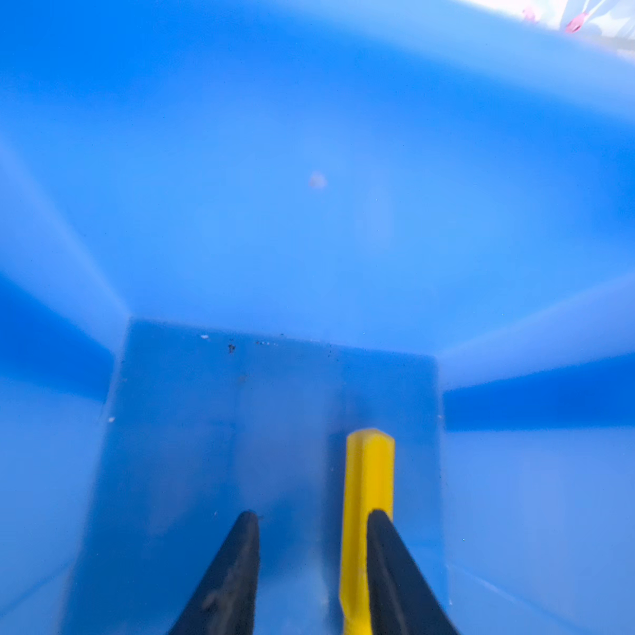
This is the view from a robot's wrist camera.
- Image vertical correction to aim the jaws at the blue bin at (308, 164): up
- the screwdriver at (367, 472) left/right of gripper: right
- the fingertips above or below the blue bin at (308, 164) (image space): below
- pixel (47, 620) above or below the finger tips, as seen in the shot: below
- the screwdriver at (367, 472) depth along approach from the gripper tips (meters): 0.02
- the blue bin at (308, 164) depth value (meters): 0.06
